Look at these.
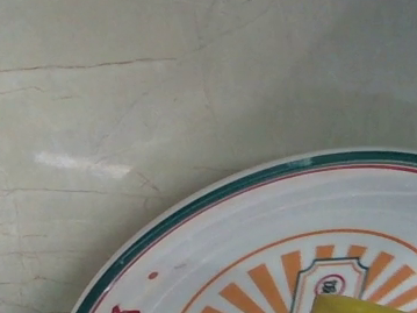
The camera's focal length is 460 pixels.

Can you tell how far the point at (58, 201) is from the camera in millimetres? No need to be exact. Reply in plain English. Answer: The camera's distance to the point at (58, 201) comes out to 136mm.
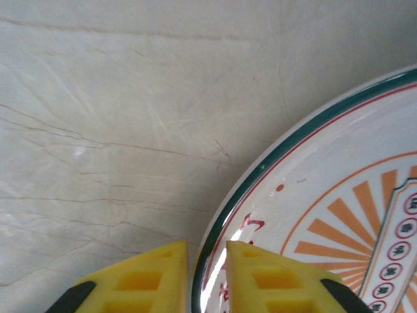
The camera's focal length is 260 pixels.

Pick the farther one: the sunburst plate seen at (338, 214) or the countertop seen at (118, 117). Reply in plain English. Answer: Comparing the sunburst plate seen at (338, 214) with the countertop seen at (118, 117), the object at greater depth is the sunburst plate.
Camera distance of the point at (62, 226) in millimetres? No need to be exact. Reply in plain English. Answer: The point at (62, 226) has a depth from the camera of 100mm.
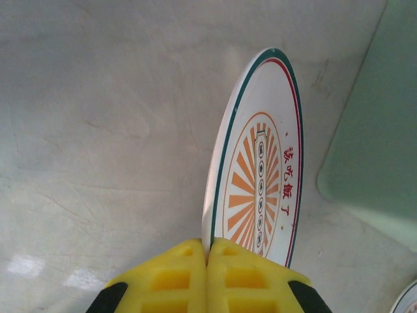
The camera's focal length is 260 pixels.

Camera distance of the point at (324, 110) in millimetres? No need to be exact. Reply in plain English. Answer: In camera coordinates, the point at (324, 110) has a depth of 305mm.
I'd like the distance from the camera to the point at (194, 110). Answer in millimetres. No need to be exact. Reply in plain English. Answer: The estimated depth of the point at (194, 110) from the camera is 252mm.
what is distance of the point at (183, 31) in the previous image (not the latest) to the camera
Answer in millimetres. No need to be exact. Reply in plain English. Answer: From the look of it, the point at (183, 31) in the previous image (not the latest) is 79mm from the camera.
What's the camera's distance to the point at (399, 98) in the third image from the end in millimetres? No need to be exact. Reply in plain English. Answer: The range from the camera to the point at (399, 98) in the third image from the end is 149mm.
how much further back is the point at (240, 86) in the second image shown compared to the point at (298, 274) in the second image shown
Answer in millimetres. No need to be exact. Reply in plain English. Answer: How much farther the point at (240, 86) in the second image shown is than the point at (298, 274) in the second image shown from the camera: 22mm.
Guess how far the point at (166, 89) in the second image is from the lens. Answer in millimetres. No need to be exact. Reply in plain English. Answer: The point at (166, 89) in the second image sits 85mm from the camera.
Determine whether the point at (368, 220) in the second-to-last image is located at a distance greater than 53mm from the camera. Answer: yes
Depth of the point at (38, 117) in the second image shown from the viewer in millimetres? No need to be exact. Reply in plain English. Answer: Measured from the camera, the point at (38, 117) in the second image shown is 84mm away.
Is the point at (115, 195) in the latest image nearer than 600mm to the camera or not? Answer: yes
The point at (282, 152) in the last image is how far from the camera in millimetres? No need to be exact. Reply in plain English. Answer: From the look of it, the point at (282, 152) in the last image is 211mm from the camera.
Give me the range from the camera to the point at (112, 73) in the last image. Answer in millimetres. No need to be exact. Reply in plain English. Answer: The distance from the camera to the point at (112, 73) in the last image is 231mm.
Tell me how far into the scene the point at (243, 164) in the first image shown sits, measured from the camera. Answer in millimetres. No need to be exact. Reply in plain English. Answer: The picture puts the point at (243, 164) in the first image shown at a depth of 146mm.
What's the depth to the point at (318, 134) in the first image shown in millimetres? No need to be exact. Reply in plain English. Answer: The point at (318, 134) in the first image shown sits 148mm from the camera.
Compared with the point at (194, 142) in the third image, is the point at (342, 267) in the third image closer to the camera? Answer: no
